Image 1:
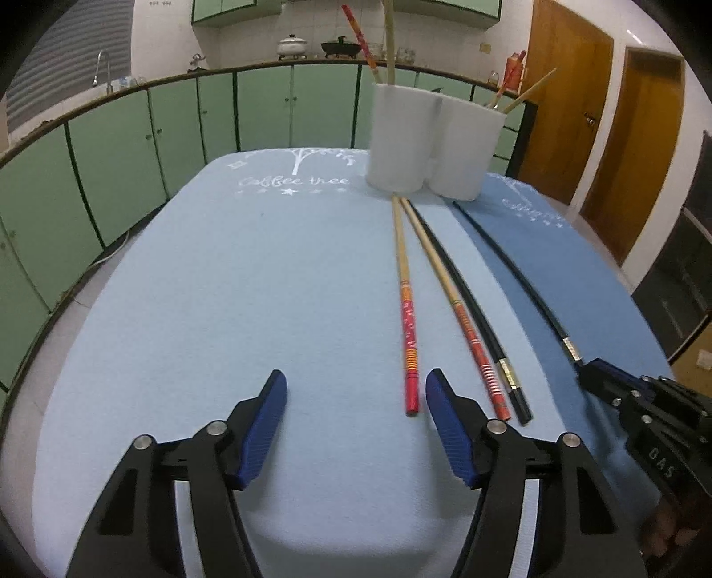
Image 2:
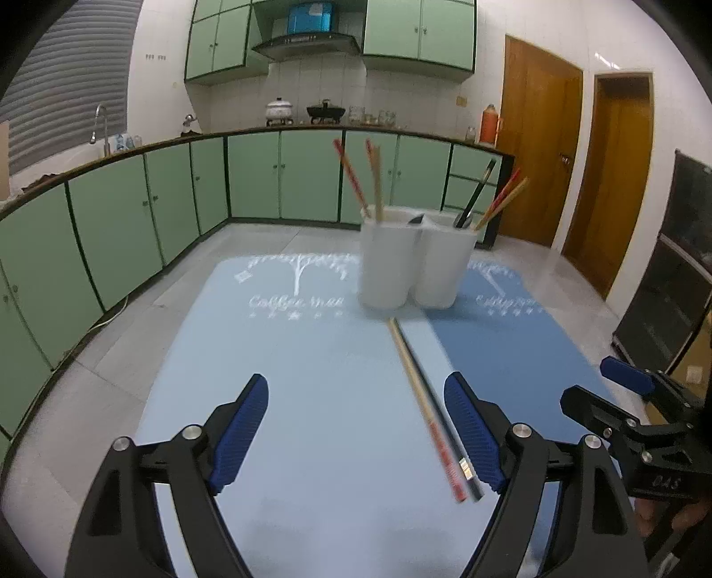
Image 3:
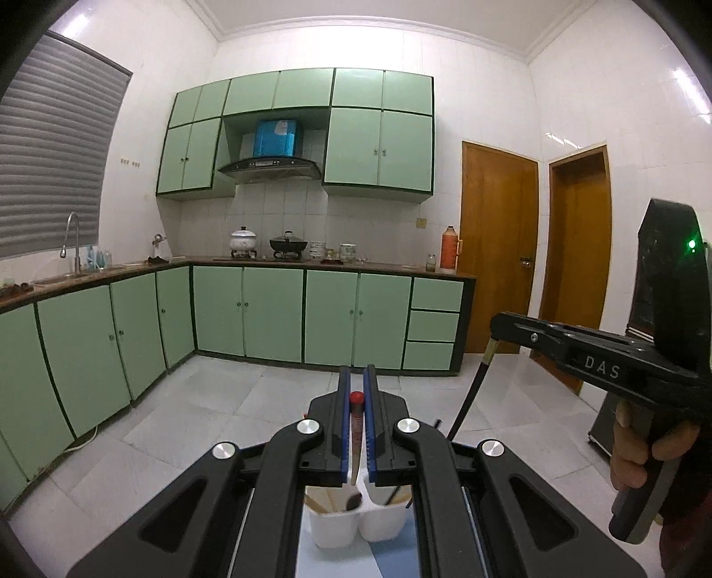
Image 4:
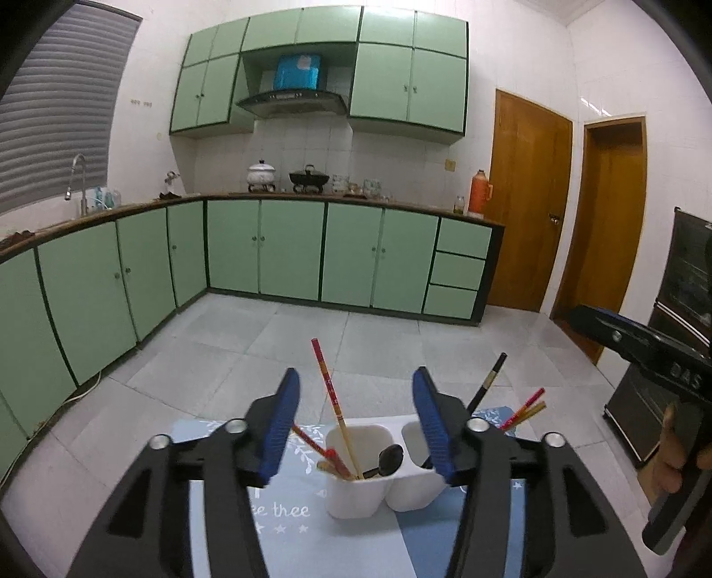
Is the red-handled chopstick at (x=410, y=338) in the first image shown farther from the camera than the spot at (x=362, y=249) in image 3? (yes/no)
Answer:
No.
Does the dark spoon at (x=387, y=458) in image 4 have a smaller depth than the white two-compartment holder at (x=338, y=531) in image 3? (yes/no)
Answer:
Yes.
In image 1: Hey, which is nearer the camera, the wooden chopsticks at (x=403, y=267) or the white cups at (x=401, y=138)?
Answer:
wooden chopsticks
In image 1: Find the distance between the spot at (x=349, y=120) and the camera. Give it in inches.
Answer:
61.1
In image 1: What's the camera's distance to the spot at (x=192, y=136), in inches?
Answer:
48.2
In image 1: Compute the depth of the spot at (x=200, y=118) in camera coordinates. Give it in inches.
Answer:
48.5
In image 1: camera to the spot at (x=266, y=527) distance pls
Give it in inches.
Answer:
3.1
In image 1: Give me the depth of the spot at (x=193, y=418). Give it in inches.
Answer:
4.2
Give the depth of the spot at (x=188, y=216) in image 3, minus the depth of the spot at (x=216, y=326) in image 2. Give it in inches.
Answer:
76.6
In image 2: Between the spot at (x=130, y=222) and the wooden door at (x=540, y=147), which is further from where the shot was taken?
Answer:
wooden door at (x=540, y=147)
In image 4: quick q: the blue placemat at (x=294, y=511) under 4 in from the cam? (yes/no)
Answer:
No.
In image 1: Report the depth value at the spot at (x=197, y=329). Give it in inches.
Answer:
5.6
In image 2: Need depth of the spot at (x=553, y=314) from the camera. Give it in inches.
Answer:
50.9
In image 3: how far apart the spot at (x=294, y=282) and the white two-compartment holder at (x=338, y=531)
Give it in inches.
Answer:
66.1
